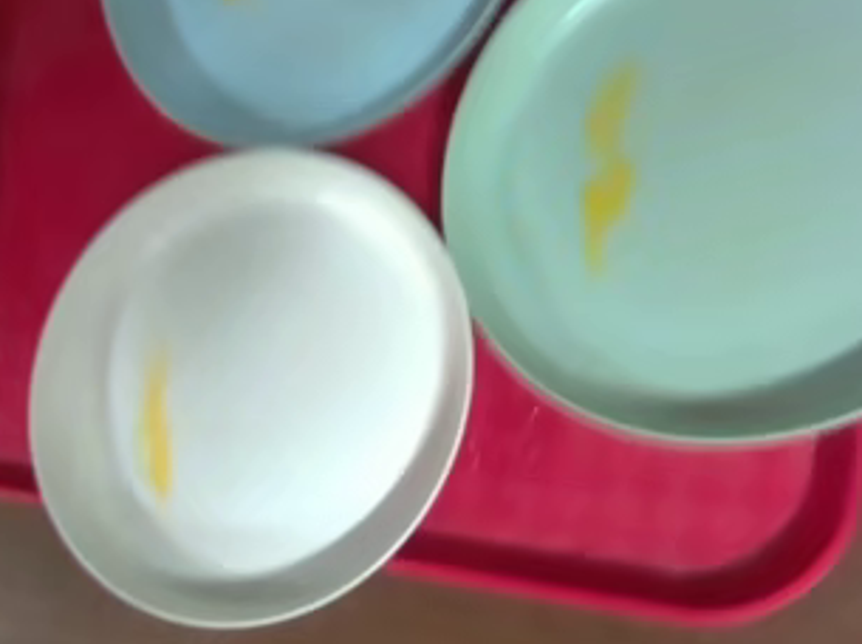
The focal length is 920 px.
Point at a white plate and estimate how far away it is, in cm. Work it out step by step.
Position in the image: (252, 371)
Endpoints: (251, 153), (251, 622)
Apparent size = 622 - 153 = 469 px
Real size ≈ 18.4 cm
Distance from the camera = focal length * real size / apparent size = 920 * 18.4 / 469 = 36.1 cm
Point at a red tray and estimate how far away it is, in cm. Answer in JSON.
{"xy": [592, 521], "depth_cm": 32.2}
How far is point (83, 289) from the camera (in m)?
0.392
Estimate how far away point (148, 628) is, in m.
0.394
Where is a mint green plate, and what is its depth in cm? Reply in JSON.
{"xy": [781, 125], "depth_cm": 30.0}
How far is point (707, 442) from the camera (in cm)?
28.3
